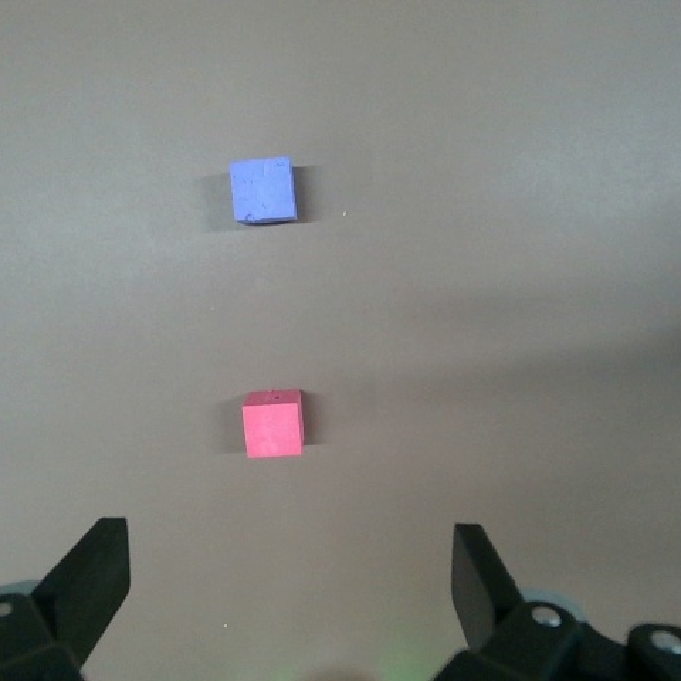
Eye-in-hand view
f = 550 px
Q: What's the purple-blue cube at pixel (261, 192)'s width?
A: About 68 mm.
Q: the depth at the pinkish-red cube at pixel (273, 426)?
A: About 592 mm.
